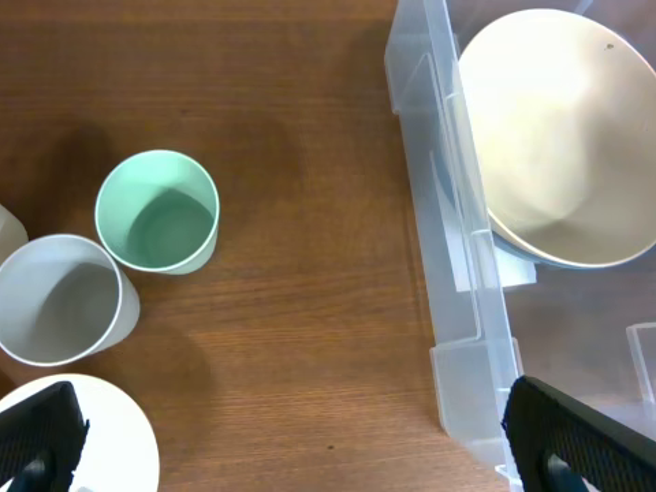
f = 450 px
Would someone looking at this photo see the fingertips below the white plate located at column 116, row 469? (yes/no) No
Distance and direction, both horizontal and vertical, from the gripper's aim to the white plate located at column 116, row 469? Left by 12.7 centimeters and down by 20.2 centimeters
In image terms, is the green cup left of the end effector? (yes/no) Yes
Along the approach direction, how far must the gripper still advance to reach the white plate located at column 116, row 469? Around 13.6 centimeters
